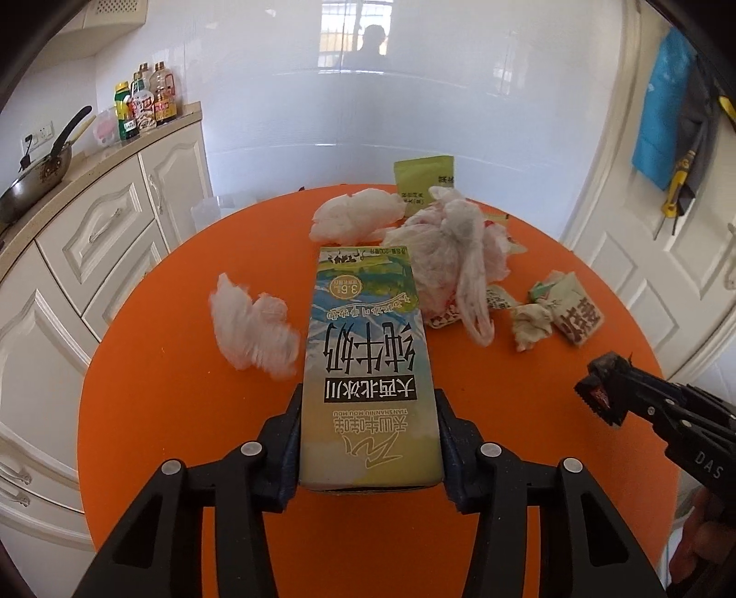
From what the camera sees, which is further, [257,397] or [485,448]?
[257,397]

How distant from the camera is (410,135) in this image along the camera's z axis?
0.82 meters

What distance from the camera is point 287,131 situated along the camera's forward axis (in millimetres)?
820

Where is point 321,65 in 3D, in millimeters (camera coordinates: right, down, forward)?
(-135, -748, 638)

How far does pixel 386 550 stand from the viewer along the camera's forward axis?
12.2 cm

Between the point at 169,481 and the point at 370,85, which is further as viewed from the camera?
the point at 370,85

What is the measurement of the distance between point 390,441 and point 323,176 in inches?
40.46

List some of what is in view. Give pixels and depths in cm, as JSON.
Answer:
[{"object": "orange round table", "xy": [161, 391], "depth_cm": 17.5}, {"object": "milk carton", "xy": [368, 368], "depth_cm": 10.0}]

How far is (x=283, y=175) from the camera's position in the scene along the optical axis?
949 millimetres

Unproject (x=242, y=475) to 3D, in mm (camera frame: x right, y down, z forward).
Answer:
(-31, 42, 59)

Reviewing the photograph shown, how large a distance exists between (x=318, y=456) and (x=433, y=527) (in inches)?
4.53

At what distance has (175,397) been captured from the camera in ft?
0.57

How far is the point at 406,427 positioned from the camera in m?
0.09

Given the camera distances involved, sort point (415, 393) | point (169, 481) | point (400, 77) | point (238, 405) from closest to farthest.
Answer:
point (169, 481) → point (415, 393) → point (238, 405) → point (400, 77)

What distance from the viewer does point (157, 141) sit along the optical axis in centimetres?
50.6

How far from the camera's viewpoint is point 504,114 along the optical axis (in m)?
0.71

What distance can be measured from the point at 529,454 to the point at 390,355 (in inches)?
5.88

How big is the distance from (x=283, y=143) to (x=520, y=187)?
89.1 cm
